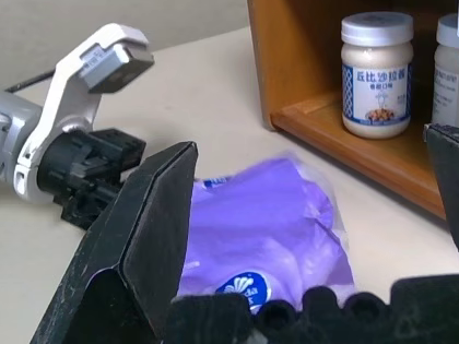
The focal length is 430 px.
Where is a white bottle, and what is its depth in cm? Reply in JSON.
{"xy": [377, 50], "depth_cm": 31.8}
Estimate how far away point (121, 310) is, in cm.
7.0
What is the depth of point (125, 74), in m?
0.28
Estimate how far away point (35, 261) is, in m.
0.25
